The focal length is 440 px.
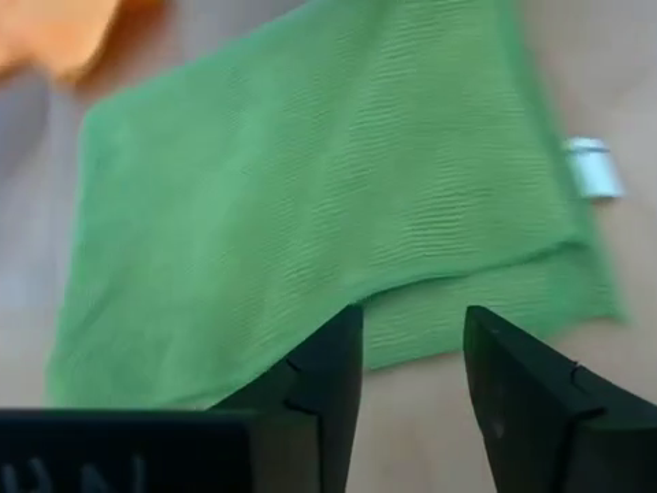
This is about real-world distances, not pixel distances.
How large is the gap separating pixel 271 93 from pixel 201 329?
0.106 meters

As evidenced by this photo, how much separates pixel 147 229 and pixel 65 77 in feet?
0.396

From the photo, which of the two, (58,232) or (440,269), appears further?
(58,232)

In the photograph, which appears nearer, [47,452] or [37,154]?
[47,452]

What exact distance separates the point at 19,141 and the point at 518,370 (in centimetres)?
29.5

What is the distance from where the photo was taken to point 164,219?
0.202 metres

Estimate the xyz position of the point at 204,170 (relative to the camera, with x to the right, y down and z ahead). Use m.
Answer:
(-0.054, -0.033, 0.202)

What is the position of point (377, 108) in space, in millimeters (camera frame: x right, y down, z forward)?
(20, -55, 176)

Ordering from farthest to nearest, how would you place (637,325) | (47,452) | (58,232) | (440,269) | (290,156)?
1. (58,232)
2. (290,156)
3. (440,269)
4. (637,325)
5. (47,452)

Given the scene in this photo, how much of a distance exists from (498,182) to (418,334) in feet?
0.191

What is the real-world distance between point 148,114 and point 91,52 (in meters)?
0.057

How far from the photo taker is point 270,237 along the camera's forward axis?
176 mm

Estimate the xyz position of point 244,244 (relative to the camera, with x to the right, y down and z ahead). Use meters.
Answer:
(-0.033, -0.001, 0.179)

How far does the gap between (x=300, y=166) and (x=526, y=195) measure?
0.088 m

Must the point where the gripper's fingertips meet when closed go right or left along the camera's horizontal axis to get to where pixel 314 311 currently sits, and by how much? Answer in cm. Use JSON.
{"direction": "left", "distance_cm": 2.6}

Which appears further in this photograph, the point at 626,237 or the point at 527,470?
the point at 626,237

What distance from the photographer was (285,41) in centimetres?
21.0

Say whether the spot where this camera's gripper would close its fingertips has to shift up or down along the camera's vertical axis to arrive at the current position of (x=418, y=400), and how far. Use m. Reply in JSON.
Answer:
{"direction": "down", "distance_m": 0.027}

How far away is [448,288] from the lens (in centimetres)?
14.1

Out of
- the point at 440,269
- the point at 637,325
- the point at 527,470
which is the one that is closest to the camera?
the point at 527,470

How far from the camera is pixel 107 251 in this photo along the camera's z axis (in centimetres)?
21.0

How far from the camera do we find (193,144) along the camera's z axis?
0.211m

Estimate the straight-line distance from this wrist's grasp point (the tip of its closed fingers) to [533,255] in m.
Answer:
0.053

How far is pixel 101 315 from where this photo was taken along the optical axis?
0.197 metres

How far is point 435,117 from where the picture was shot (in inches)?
6.46

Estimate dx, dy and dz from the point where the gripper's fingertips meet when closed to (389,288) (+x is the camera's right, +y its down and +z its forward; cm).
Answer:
(-0.1, -0.6, 4.1)

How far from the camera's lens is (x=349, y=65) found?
18.9 cm
